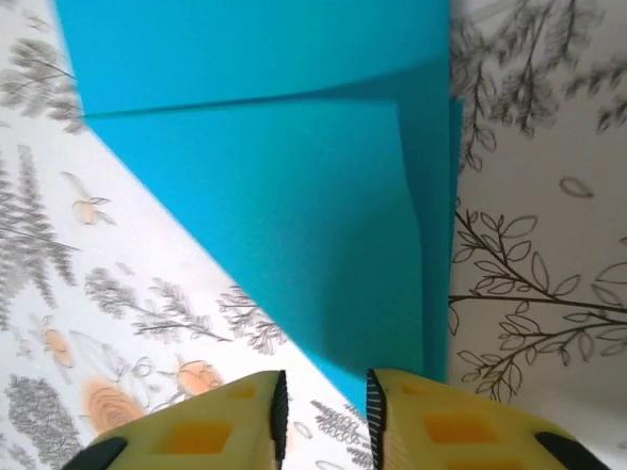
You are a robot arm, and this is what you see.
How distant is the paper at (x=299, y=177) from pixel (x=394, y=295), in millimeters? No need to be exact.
34
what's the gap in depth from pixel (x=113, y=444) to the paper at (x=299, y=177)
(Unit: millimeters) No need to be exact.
30
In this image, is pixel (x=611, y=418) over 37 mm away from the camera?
Yes
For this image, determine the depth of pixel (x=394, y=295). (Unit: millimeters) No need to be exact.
92
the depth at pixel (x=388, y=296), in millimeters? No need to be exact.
93
